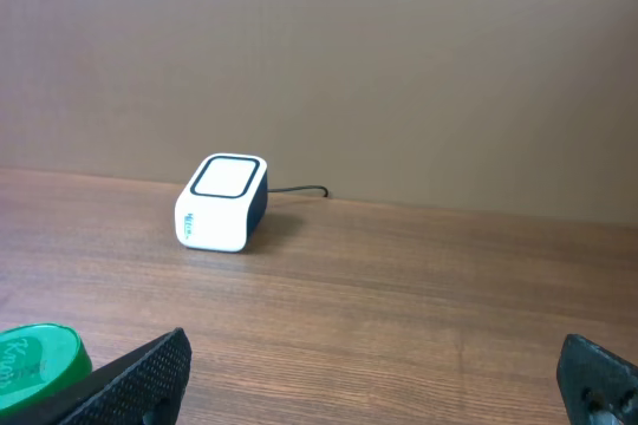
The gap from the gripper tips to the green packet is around 22 cm.
